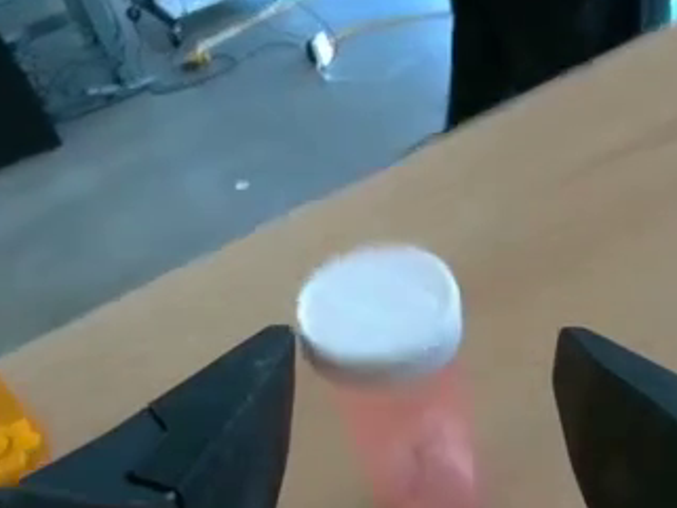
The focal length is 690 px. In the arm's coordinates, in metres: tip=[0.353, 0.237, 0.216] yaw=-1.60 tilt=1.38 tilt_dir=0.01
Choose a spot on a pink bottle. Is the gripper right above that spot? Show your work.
Pink bottle: at (397, 393)
Going straight down, the gripper lands at: (425, 367)
Offset right in the picture ≈ -0.005 m
Offset up in the picture ≈ 0.000 m
Picture right, in the arm's axes = (cos(yaw), sin(yaw)) = (cos(-1.60), sin(-1.60)) = (-0.029, -1.000)
Picture up, in the arm's axes = (-sin(yaw), cos(yaw)) = (1.000, -0.029)
Move = offset right × picture right + offset up × picture up = -0.005 × (-0.029, -1.000) + 0.000 × (1.000, -0.029) = (0.000, 0.005) m
Target = tip + move = (0.353, 0.237) + (0.000, 0.005) = (0.353, 0.242) m
Distance to move = √(0.000² + 0.005²) = 0.005 m
Lined up (within 0.02 m)? 0.005 < 0.02, so yes
